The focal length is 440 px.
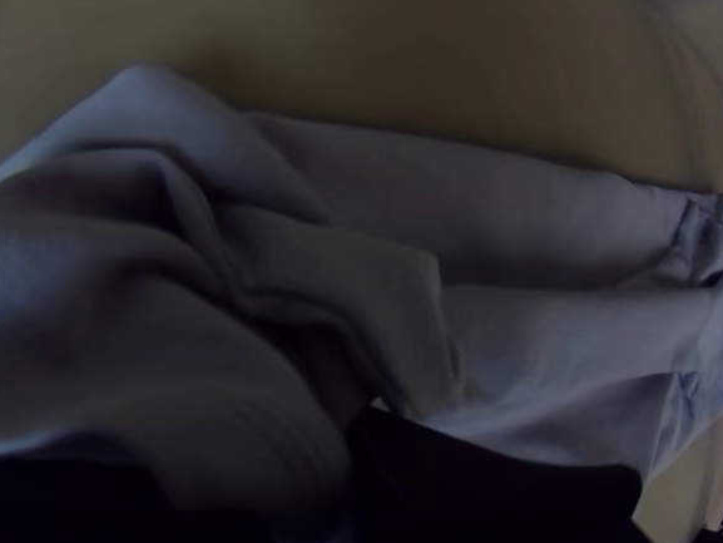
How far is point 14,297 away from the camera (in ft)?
0.21

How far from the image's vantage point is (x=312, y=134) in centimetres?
12.5

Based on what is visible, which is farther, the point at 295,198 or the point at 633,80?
the point at 633,80

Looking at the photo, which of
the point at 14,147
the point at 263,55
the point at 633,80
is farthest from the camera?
the point at 633,80

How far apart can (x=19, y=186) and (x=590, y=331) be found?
0.649 feet

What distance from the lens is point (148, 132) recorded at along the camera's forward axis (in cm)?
8.9

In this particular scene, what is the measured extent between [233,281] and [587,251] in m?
0.16

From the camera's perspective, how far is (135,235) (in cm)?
7.8

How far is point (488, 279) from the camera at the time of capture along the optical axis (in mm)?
154

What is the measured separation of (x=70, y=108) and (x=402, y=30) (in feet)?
0.41

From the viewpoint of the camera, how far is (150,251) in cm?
7.9

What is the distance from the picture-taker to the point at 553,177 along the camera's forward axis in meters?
0.17

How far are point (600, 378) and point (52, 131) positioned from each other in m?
0.22

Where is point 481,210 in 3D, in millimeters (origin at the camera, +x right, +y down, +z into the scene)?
(43, -22, 150)

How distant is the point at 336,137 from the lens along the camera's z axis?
0.416ft

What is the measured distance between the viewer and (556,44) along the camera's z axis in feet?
0.70

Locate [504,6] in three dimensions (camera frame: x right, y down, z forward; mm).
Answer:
(81, -142, 192)

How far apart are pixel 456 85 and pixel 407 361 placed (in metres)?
0.12

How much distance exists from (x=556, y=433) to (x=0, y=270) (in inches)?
7.86

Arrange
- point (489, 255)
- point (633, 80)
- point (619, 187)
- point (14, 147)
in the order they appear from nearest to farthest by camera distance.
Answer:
point (14, 147) < point (489, 255) < point (619, 187) < point (633, 80)

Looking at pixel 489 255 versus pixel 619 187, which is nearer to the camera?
pixel 489 255

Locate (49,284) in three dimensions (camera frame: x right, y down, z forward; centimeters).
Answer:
(-5.9, 0.2, 6.8)

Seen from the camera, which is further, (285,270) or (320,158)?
(320,158)
